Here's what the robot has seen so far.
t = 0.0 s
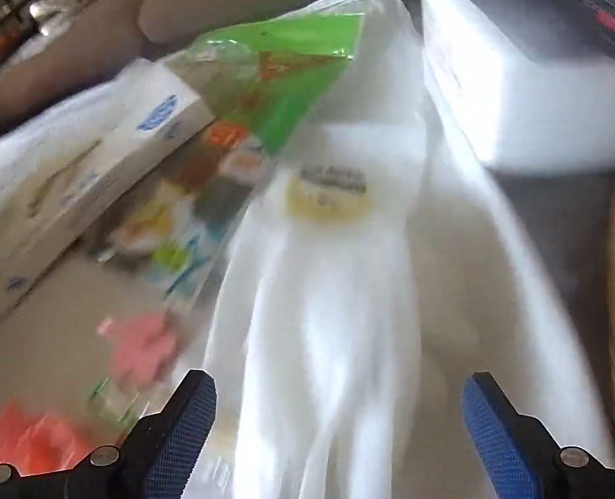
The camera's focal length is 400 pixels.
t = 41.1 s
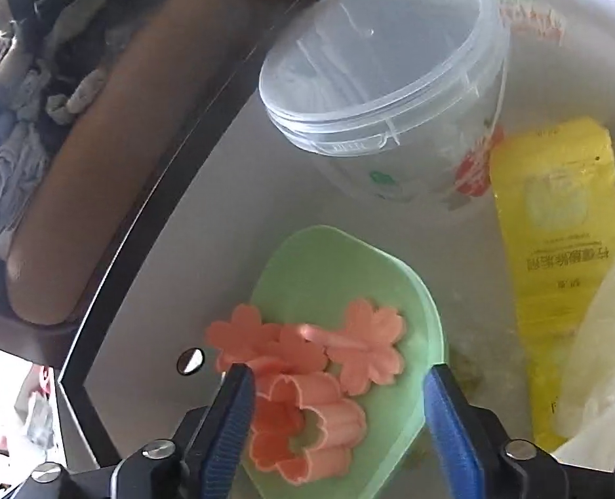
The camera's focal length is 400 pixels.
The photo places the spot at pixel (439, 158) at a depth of 6 inches.
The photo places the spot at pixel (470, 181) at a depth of 7 inches.
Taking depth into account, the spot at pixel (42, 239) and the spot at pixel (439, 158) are 26 inches apart.
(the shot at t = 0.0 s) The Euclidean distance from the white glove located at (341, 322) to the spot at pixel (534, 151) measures 5 inches.
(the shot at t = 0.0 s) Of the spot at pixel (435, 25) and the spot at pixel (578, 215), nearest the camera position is the spot at pixel (578, 215).
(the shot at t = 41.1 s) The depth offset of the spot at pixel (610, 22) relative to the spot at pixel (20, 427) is -24 inches.
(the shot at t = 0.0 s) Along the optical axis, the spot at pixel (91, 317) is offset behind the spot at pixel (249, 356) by 2 inches.
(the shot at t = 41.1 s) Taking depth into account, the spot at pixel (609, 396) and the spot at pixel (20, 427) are 42 inches apart.
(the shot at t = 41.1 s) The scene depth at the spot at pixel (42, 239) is 23 inches.
